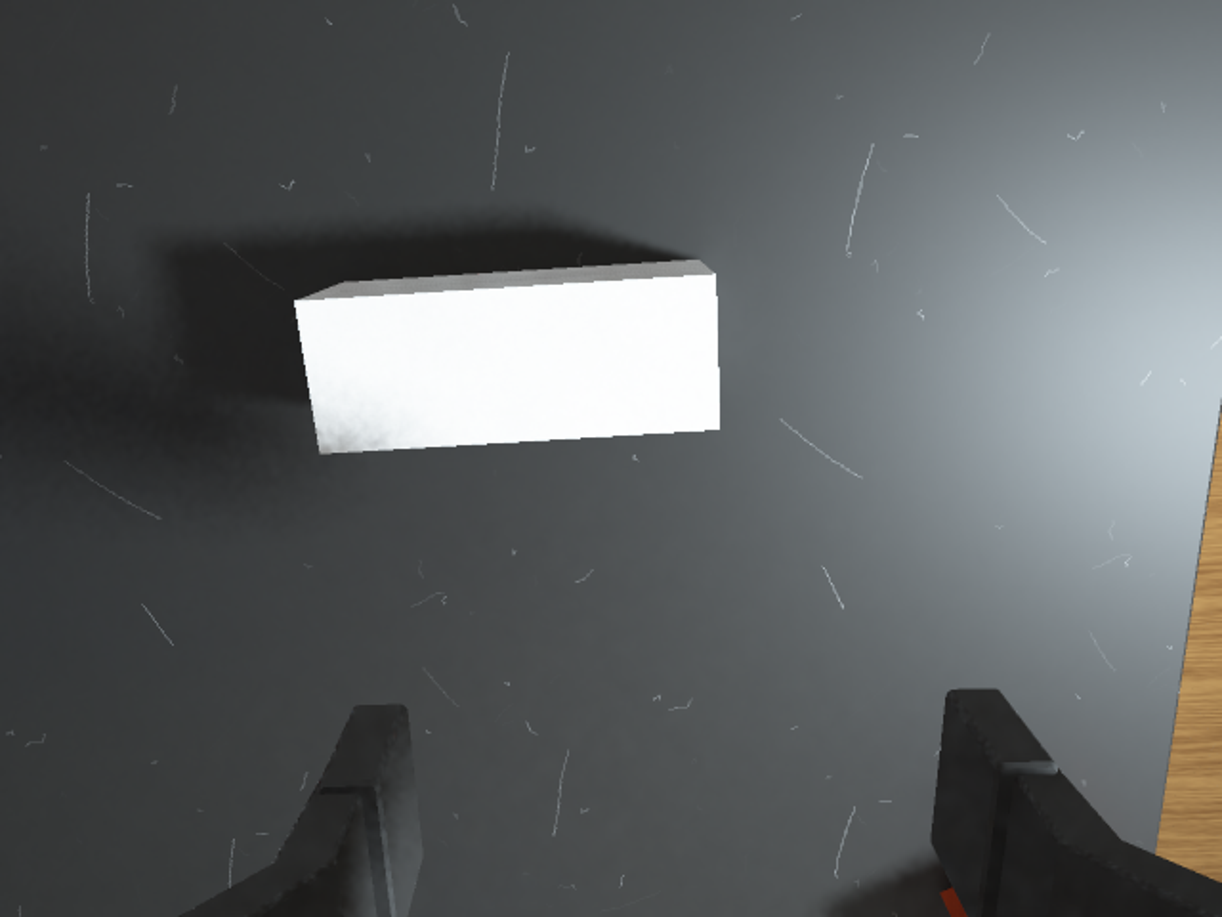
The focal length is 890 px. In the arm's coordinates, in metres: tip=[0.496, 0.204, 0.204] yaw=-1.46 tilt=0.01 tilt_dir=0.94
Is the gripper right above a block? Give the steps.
Block: pixel (512, 356)
Where the gripper would land: (644, 504)
Offset right in the picture ≈ -0.029 m
Offset up in the picture ≈ 0.046 m
Picture right, in the arm's axes = (cos(yaw), sin(yaw)) = (cos(-1.46), sin(-1.46)) = (0.111, -0.994)
Picture up, in the arm's axes = (-sin(yaw), cos(yaw)) = (0.994, 0.111)
Move = offset right × picture right + offset up × picture up = -0.029 × (0.111, -0.994) + 0.046 × (0.994, 0.111) = (0.043, 0.034) m
Goal = tip + move = (0.496, 0.204) + (0.043, 0.034) = (0.539, 0.238) m
Length of the move = √(0.043² + 0.034²) = 0.055 m
Lined up (within 0.02 m)? 0.055 ≥ 0.02, so no
